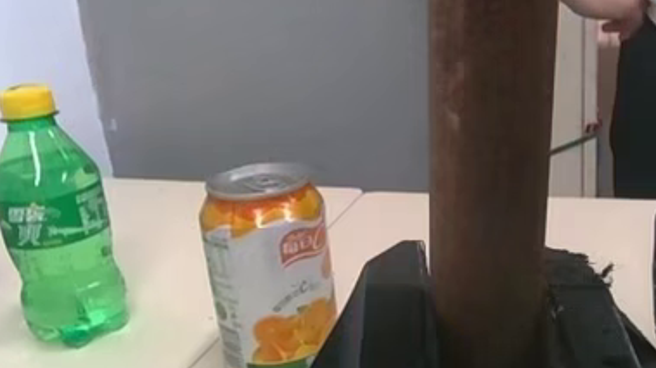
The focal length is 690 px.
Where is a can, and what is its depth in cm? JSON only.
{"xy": [263, 227], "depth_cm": 32.3}
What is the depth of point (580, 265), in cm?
8.3
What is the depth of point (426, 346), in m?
0.070
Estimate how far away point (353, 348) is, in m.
0.070
